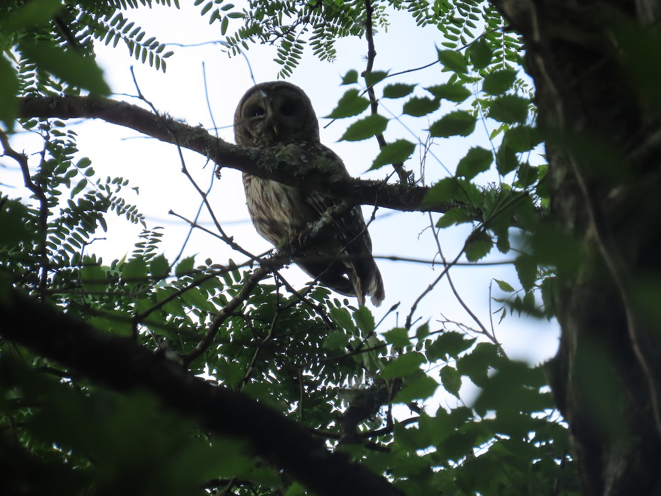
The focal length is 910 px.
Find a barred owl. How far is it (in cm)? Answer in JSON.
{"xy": [295, 206], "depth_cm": 152.5}
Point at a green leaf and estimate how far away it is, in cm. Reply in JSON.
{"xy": [67, 66], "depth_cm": 67.4}
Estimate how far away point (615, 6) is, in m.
0.757
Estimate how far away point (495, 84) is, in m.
0.823
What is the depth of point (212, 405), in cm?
75.3
